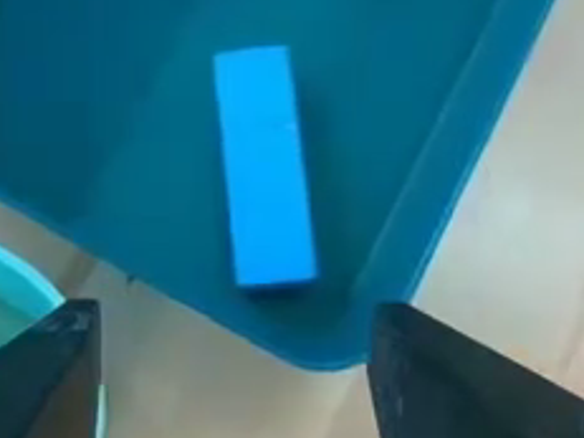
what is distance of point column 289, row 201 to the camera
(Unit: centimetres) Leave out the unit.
24.8
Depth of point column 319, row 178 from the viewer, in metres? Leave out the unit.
0.264
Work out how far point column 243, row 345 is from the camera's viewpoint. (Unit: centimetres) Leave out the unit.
25.3
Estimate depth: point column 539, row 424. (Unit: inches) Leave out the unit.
3.0
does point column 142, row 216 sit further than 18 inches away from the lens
no
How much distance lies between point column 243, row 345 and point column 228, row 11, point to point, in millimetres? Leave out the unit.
112
